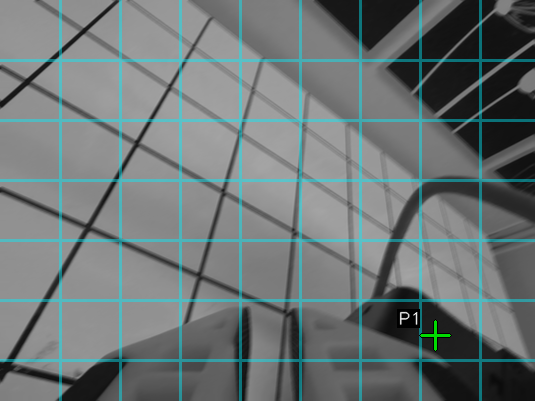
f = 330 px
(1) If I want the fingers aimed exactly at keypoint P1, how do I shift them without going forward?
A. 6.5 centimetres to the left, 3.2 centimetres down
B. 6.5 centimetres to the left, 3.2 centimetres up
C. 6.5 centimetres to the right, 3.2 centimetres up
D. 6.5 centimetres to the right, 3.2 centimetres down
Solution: D
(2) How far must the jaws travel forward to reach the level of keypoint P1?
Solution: 2.4 centimetres.
